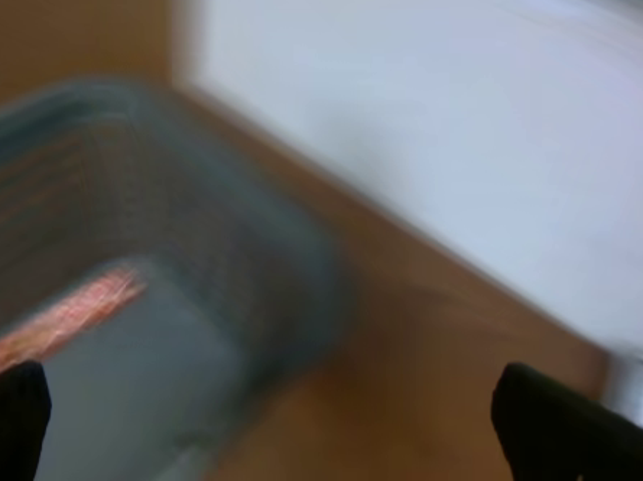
Question: Estimate how far the grey basket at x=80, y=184 sits to the left or right of the gripper tips.
Answer: left 7.3 inches

Question: Along the approach direction, how far must the gripper still advance to reach the grey basket?
Answer: 14.2 inches

